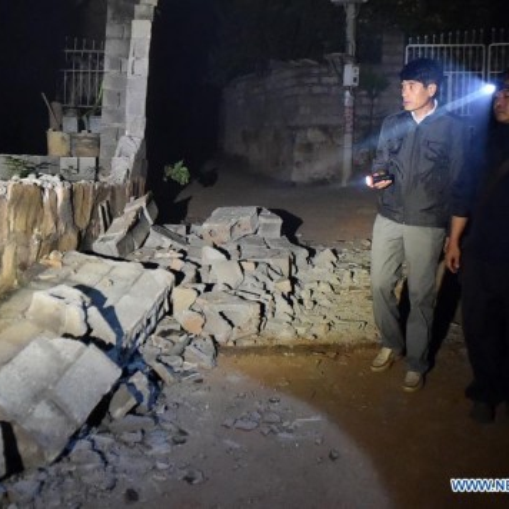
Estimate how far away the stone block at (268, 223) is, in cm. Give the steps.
Opposite edges: (266, 208), (266, 238)
Actual span ≈ 31.8 cm
Span in the image = 238 - 208 = 30 px
Focal length ≈ 600 px
Depth = focal length × actual span / span in the image = 600 × 31.8 / 30 = 636.0 cm
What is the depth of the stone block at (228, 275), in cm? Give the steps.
Opposite edges: (210, 274), (243, 274)
Actual span ≈ 29.5 cm
Span in the image = 243 - 210 = 33 px
Depth = focal length × actual span / span in the image = 600 × 29.5 / 33 = 536.4 cm
